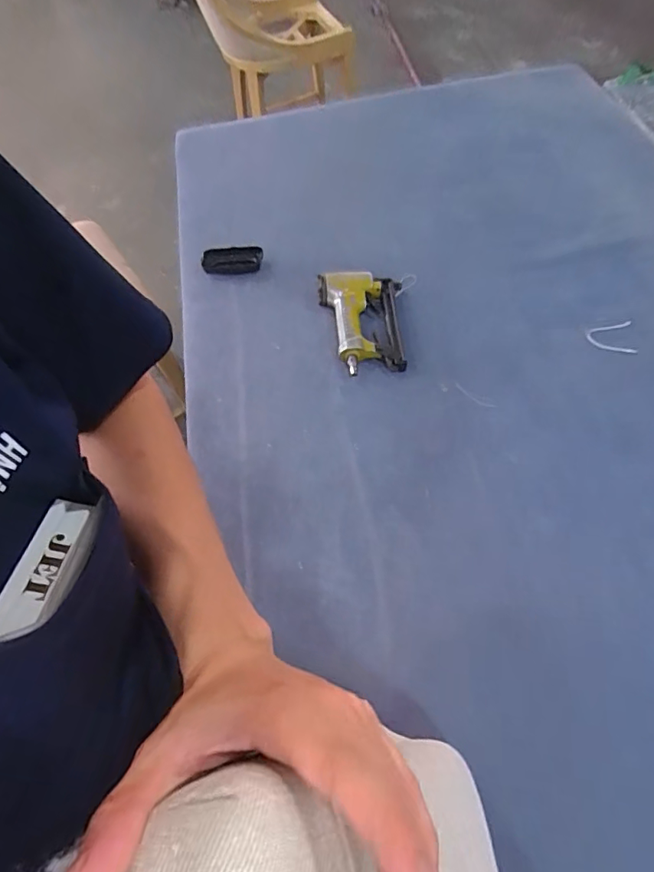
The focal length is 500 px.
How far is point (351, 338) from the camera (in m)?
0.77
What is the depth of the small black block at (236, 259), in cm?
87.5
